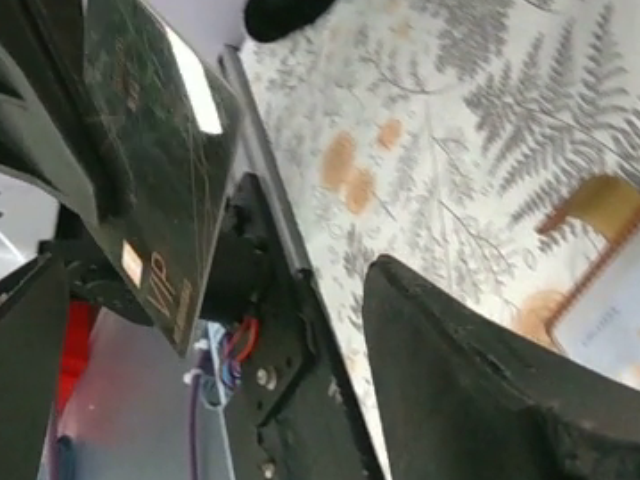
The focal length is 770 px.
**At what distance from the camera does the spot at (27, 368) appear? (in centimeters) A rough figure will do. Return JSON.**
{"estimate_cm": 11}

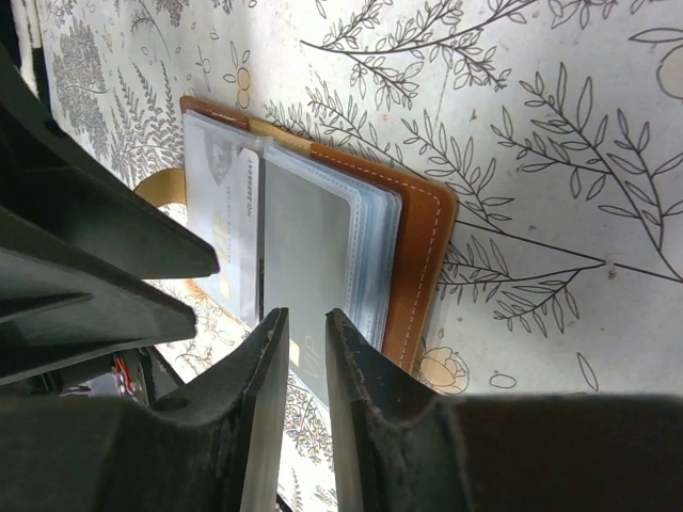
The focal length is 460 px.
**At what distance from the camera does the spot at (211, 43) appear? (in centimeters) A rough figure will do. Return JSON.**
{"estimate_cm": 20}

